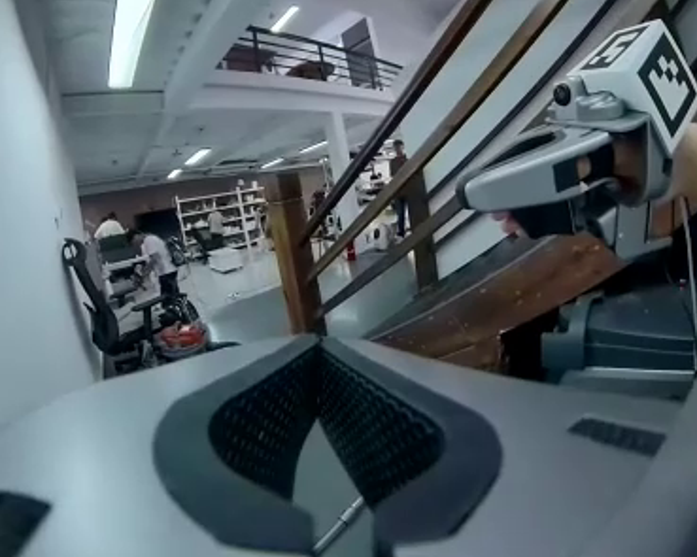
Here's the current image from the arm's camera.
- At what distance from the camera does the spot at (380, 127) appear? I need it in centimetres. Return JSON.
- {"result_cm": 94.6}
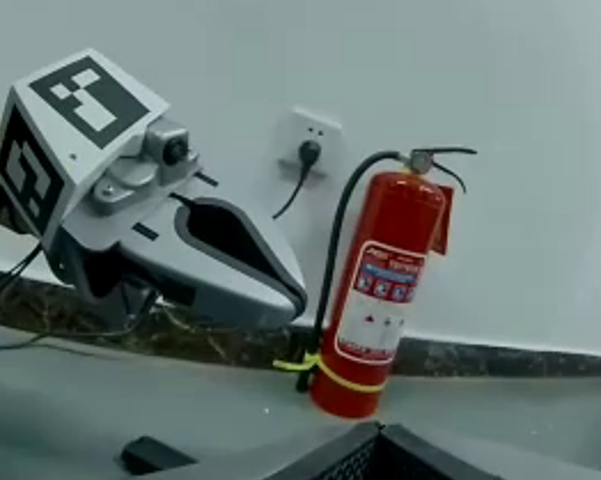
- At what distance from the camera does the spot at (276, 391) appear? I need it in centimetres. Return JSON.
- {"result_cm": 58.6}
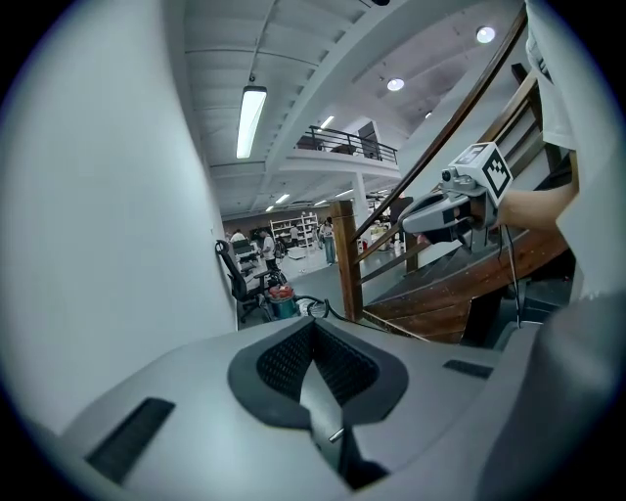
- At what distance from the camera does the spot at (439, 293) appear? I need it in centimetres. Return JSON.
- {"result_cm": 80.8}
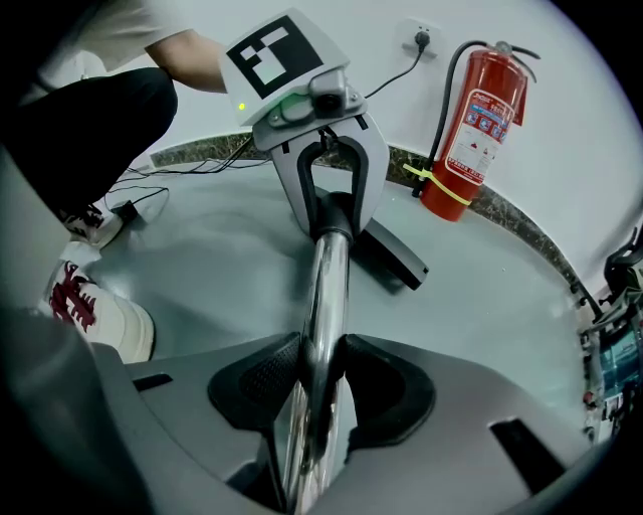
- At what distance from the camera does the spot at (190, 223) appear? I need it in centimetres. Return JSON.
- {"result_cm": 24.7}
